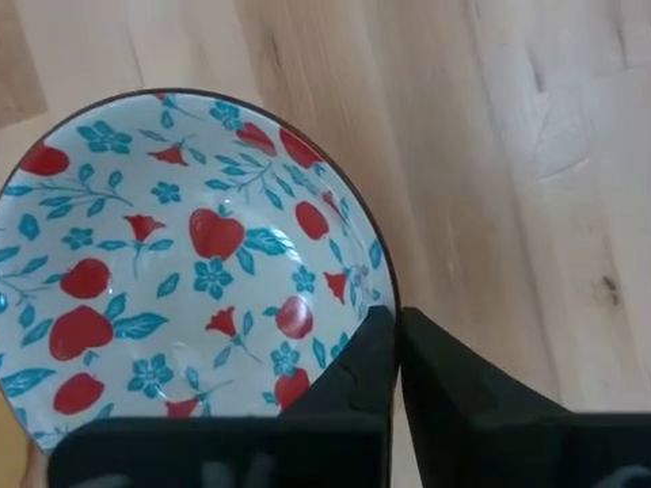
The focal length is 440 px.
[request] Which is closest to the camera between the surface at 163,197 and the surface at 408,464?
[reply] surface at 163,197
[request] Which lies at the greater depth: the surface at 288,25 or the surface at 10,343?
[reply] surface at 288,25
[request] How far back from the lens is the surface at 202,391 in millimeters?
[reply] 150
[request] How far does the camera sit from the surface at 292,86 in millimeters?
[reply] 161
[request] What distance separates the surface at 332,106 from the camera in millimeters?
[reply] 158
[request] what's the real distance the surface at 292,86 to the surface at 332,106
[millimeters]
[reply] 17
